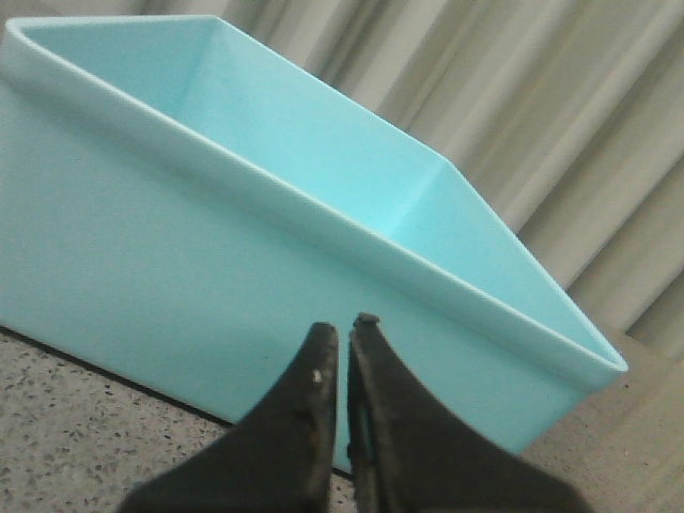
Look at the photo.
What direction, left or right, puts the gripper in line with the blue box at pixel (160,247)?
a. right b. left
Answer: b
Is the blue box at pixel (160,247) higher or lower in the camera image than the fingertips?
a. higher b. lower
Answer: a
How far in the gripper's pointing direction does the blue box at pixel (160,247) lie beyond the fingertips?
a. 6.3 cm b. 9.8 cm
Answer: a
